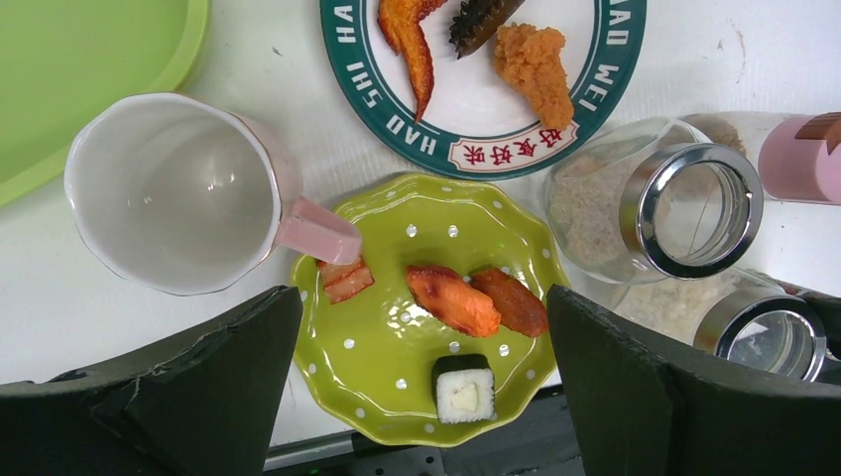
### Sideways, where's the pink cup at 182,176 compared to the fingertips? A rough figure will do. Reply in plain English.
14 cm left.

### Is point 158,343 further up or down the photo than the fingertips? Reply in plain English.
In the photo, point 158,343 appears further down.

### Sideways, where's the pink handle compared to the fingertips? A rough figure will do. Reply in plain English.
5 cm left.

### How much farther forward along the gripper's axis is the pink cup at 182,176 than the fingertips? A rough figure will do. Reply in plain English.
Something like 10 cm.

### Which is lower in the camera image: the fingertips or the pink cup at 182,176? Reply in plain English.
In the camera image, the fingertips appear lower than the pink cup at 182,176.

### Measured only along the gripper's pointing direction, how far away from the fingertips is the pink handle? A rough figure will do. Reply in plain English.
Looks like 5 cm.

